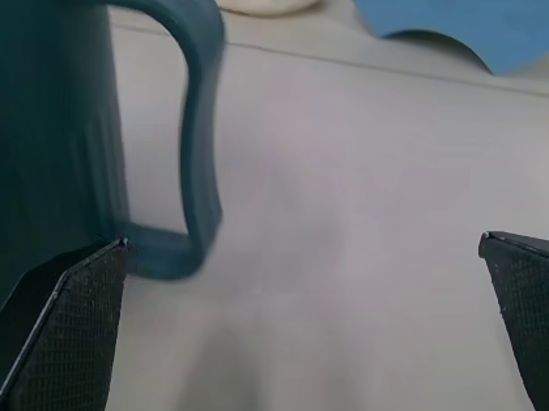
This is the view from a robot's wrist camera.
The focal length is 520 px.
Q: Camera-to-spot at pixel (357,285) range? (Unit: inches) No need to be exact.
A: 6
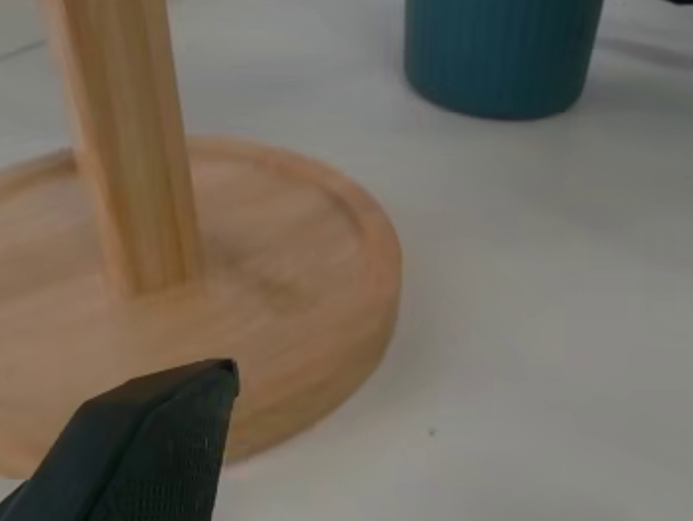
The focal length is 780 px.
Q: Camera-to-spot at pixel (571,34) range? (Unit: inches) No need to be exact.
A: 11
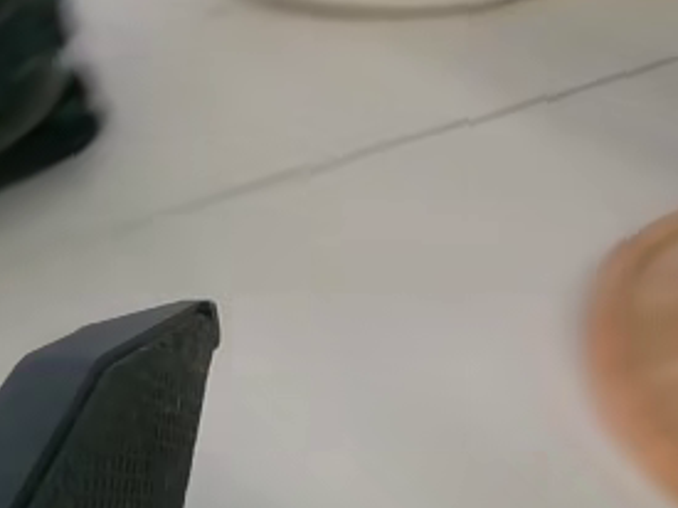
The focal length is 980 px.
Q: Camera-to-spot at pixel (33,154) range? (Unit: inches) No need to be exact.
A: 12
